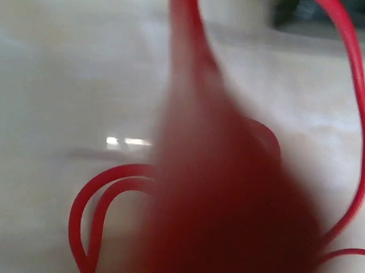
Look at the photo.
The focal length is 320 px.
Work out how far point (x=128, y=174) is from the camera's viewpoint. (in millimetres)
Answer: 86
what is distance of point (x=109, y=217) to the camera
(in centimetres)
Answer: 8.5
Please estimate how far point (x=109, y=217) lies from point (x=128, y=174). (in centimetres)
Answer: 1.3
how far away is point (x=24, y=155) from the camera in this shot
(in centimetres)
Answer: 7.7
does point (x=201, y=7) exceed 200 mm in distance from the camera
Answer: no
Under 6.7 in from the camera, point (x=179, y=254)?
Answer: yes
